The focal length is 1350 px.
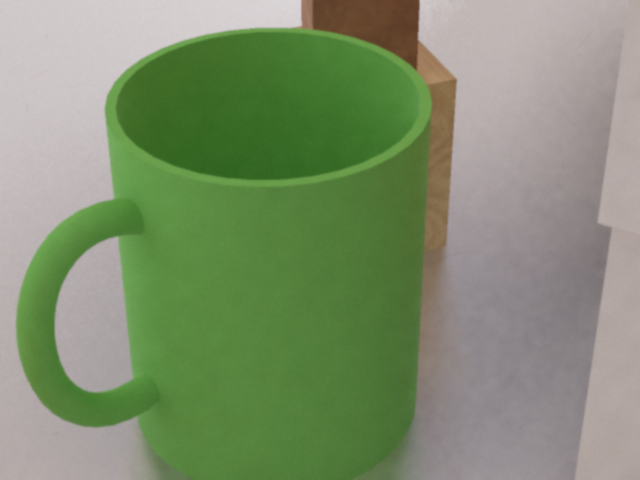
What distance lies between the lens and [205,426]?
37.8cm

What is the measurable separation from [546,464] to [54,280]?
15.6 centimetres

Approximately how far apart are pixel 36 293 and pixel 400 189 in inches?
3.79

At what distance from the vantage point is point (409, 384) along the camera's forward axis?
0.40m

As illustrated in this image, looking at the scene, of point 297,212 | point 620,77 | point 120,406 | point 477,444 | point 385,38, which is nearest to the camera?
point 620,77

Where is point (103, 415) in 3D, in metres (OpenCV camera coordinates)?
(-0.060, 0.049, 0.374)

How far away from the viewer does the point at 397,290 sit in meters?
0.37

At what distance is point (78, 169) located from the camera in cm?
53.4

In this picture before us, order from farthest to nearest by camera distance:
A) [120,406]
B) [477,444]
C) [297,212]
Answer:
[477,444]
[120,406]
[297,212]

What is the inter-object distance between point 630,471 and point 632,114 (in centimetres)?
12.1

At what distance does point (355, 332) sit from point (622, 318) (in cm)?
7.1

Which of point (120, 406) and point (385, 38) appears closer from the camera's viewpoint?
point (120, 406)

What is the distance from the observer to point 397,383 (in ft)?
1.27

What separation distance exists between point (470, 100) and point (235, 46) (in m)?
0.20

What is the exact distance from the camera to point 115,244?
0.49 metres

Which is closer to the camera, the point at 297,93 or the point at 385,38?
the point at 297,93

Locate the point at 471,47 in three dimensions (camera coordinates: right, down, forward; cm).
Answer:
(7.0, -8.8, 62.0)

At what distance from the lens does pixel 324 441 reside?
380 mm

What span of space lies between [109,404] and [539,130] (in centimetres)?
25.3

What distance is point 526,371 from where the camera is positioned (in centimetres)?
43.3

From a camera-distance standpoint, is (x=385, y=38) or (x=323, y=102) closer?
(x=323, y=102)

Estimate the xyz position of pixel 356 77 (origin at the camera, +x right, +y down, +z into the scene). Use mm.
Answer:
(11, -48, 397)

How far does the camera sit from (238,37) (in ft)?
1.30
